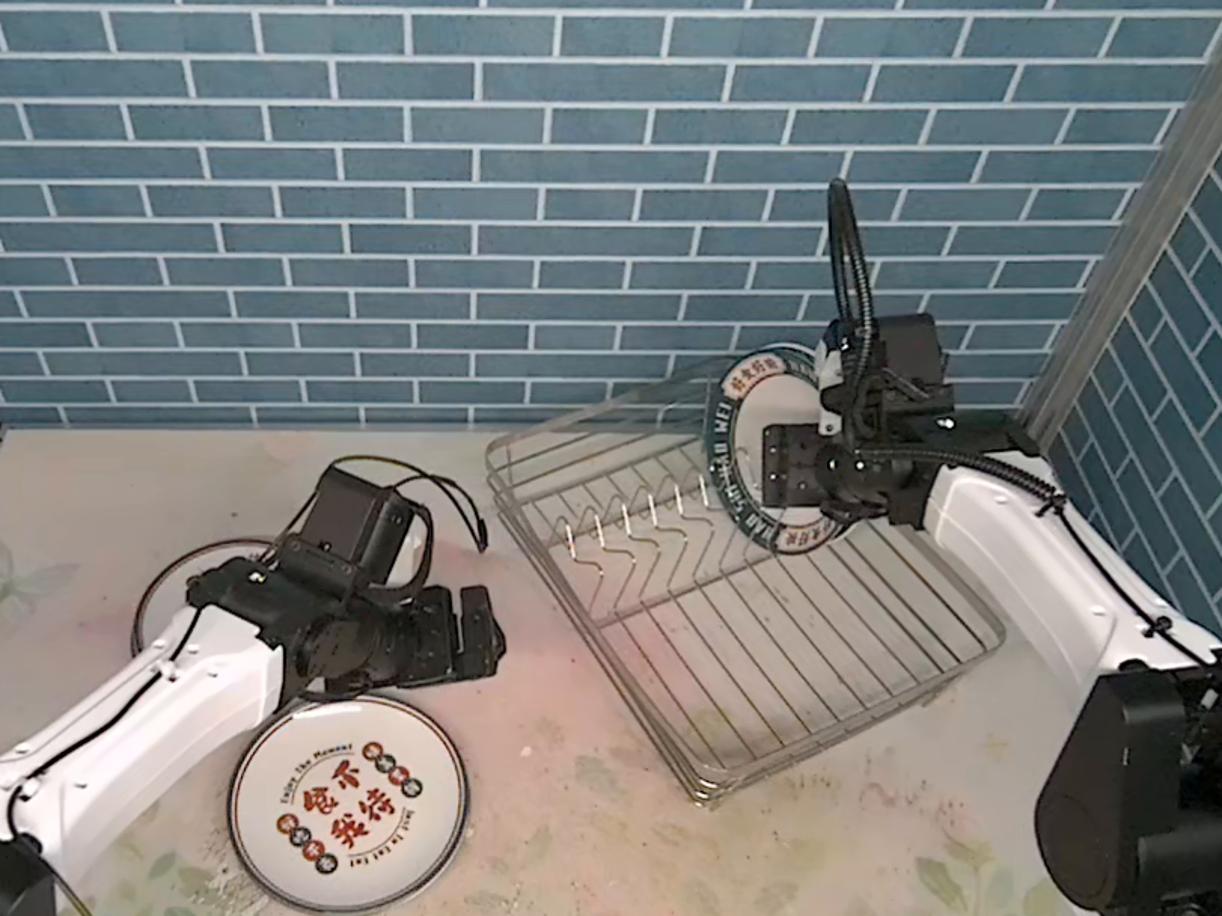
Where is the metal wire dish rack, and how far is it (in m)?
(737, 651), 1.032 m
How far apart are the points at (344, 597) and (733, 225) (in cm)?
61.4
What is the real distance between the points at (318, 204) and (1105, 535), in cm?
87.0
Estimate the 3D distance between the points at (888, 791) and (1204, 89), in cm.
66.3
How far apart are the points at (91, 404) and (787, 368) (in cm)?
75.3
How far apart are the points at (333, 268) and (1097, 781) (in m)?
0.816
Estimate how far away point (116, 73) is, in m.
0.946
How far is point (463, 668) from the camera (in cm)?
77.4
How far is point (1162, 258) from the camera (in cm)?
106.0
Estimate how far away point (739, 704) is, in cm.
100.3
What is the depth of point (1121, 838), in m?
0.519
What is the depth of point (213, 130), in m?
0.989
